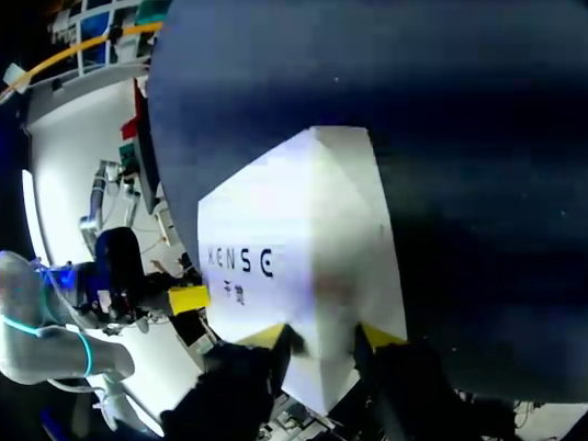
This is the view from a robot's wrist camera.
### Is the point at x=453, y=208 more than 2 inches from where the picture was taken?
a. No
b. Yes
b

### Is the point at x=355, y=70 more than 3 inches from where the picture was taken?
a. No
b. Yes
b

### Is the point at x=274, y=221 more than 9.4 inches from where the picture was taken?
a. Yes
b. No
b

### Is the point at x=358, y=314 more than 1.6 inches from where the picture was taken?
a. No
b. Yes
b

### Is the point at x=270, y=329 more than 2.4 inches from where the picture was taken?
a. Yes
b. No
a

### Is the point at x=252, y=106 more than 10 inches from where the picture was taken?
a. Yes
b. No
b

